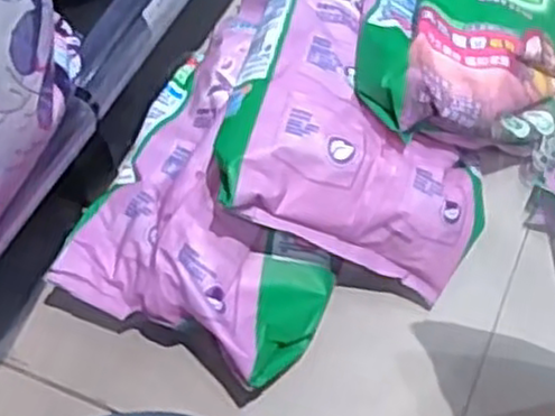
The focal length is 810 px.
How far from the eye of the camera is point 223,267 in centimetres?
59.1

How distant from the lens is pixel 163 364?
2.051ft

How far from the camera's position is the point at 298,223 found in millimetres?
576

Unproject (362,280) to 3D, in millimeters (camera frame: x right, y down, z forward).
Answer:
(69, 57, 637)

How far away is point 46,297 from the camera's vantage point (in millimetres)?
652

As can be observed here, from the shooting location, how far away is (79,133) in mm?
549

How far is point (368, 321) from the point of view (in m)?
0.63

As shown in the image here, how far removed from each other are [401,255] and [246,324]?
0.13 metres

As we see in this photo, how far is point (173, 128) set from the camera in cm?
67.8

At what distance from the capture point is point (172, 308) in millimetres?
578

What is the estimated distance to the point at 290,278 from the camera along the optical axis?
60.7cm

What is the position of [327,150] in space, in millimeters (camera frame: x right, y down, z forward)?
(37, -40, 564)

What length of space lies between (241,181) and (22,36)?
18.4cm

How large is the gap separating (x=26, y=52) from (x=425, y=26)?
0.31m

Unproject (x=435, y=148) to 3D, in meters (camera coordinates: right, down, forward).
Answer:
(0.125, -0.046, 0.622)
